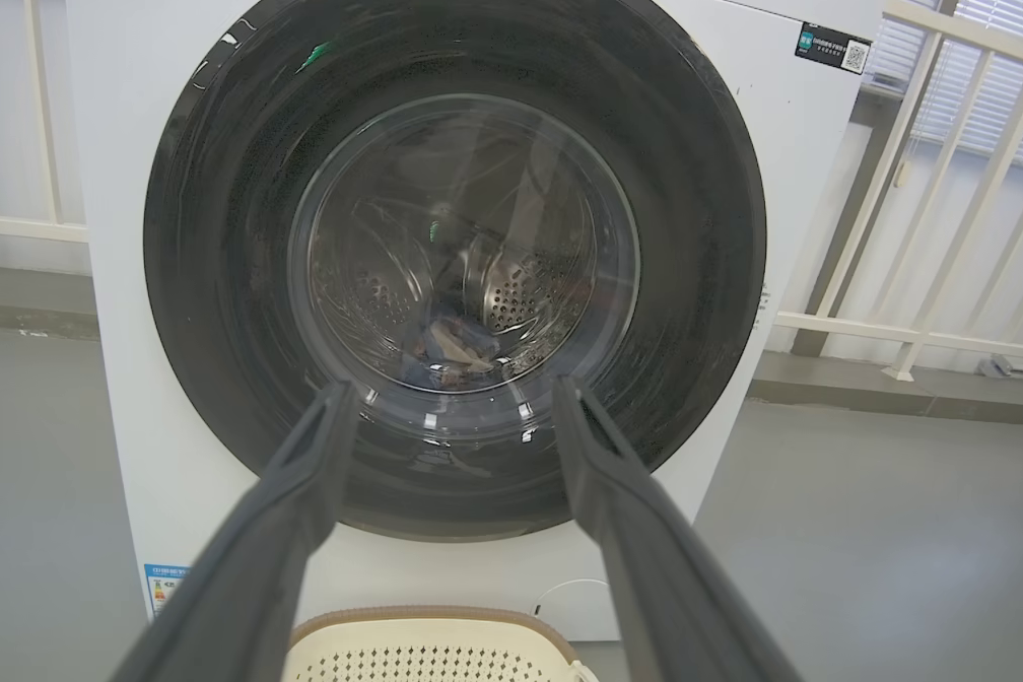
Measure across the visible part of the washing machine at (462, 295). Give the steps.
Actual size ~ 55.4 cm
Edges: (96, 295), (779, 295)
Apparent size = 779 - 96 = 683 px
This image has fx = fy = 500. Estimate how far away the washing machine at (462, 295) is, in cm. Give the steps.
Distance from the camera = focal length * actual size / apparent size = 500 * 55.4 / 683 = 40.6 cm
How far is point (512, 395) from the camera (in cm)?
46.1
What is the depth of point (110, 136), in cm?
32.6
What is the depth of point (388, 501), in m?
0.417
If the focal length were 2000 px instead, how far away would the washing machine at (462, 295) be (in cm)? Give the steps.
Distance from the camera = focal length * actual size / apparent size = 2000 * 55.4 / 683 = 162.2 cm
